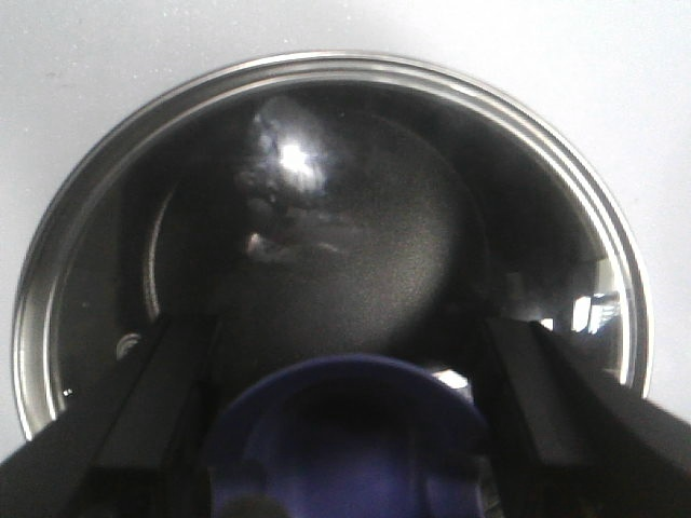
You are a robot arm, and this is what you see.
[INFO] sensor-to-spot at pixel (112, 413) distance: 7.9 centimeters.
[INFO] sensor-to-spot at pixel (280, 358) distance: 21.3 centimeters.
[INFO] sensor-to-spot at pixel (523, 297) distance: 19.3 centimeters.
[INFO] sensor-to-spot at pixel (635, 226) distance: 23.7 centimeters.
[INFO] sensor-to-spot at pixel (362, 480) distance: 10.9 centimeters.
